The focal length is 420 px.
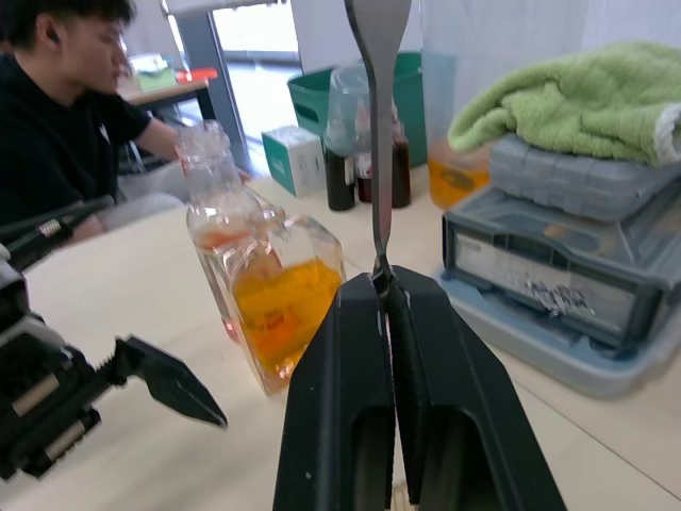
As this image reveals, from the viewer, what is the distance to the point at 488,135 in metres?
0.37

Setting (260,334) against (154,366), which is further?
(260,334)

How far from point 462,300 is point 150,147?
95.2cm

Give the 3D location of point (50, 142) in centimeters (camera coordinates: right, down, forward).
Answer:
(-59.7, -22.7, 85.0)

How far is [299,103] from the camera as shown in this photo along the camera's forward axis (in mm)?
636

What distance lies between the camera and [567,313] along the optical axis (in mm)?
309

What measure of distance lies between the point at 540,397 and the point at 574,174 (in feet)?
0.55

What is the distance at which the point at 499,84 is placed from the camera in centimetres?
35.8

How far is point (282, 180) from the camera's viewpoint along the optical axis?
655mm

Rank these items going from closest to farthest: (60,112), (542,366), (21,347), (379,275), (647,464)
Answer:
1. (379,275)
2. (21,347)
3. (647,464)
4. (542,366)
5. (60,112)

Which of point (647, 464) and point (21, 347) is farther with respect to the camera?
point (647, 464)

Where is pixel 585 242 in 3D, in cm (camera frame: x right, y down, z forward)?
(17.7, -0.7, 30.0)

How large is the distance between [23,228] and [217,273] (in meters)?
0.12

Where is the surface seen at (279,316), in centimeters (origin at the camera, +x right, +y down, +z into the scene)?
(-4.4, 4.6, 30.3)

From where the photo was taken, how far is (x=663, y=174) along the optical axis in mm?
307

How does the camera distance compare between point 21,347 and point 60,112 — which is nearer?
point 21,347

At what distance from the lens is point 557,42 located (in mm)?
409

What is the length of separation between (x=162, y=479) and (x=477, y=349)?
0.29 meters

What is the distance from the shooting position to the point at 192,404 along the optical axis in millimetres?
201

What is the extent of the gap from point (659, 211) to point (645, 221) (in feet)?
0.07

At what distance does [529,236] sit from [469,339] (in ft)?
0.86

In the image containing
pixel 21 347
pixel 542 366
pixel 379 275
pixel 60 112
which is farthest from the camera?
pixel 60 112

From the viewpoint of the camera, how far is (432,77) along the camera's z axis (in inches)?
18.76
